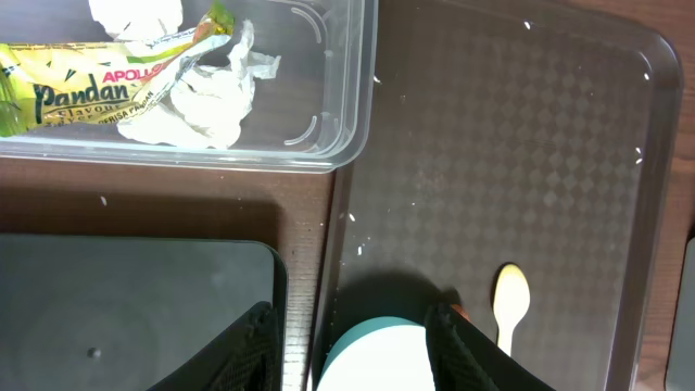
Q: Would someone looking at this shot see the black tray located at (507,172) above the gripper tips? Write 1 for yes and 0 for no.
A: 1
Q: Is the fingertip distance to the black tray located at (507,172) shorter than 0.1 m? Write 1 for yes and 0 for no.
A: 0
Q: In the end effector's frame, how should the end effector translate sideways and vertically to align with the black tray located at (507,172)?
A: right by 0.136 m, down by 0.042 m
